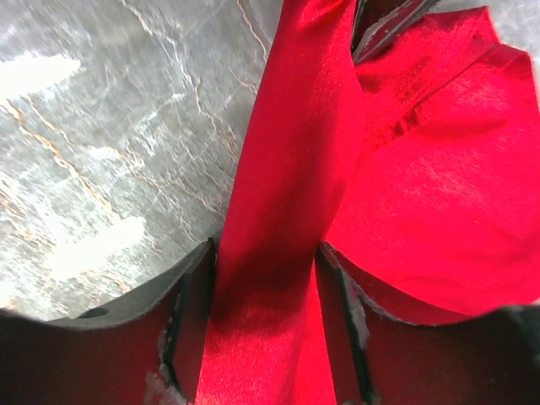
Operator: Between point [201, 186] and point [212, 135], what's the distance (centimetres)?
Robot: 2.2 cm
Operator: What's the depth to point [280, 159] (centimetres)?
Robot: 12.1 cm
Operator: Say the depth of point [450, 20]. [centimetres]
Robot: 13.1 cm
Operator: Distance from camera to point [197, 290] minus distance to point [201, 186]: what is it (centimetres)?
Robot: -3.6 cm
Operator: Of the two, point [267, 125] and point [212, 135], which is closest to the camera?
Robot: point [267, 125]
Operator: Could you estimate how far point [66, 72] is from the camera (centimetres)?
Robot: 12.0 cm
